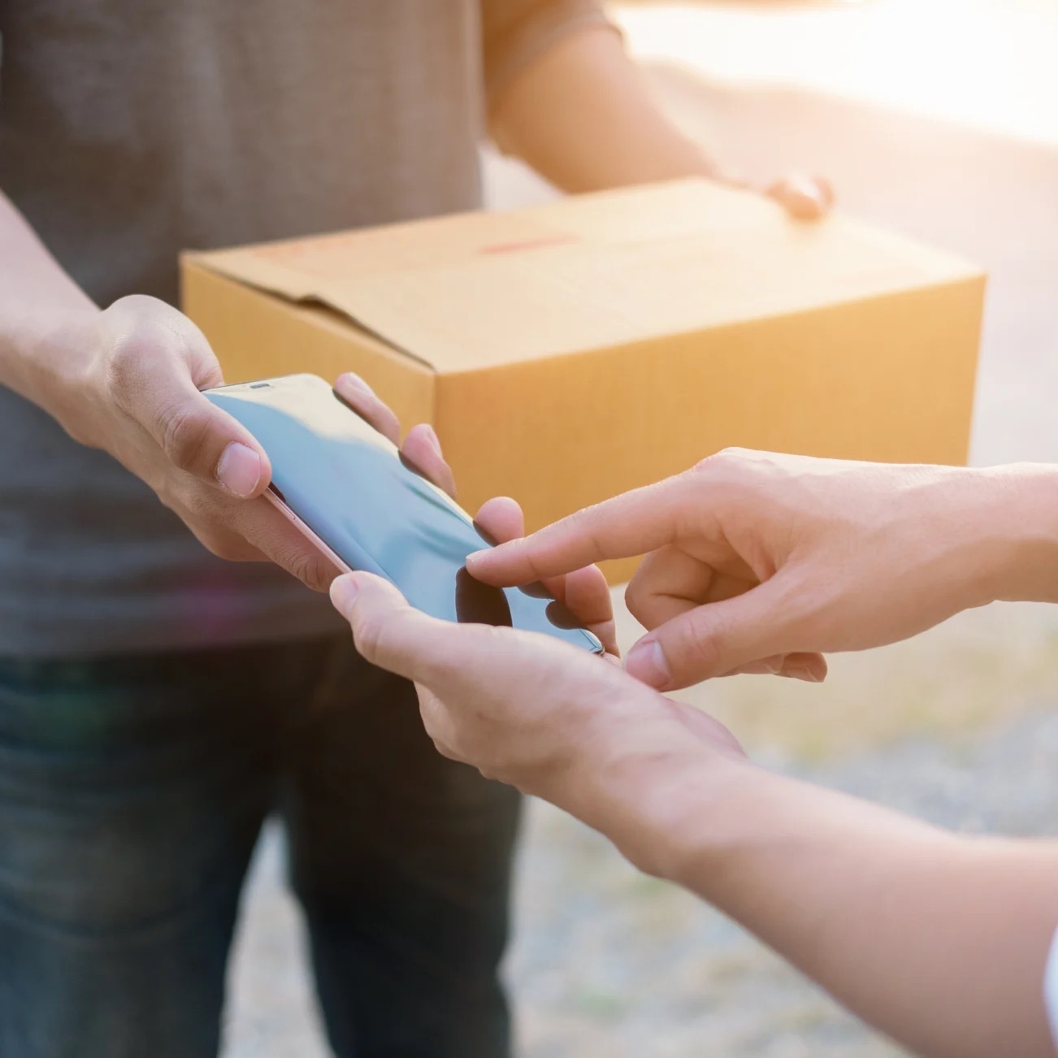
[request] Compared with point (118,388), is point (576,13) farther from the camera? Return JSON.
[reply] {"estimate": true}
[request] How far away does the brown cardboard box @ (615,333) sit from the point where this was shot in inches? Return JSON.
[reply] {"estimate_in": 33.5}
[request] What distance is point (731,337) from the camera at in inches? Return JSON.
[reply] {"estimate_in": 34.1}
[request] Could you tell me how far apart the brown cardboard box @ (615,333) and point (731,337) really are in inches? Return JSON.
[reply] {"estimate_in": 2.1}
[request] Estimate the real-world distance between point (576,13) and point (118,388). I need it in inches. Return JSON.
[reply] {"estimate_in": 17.4}
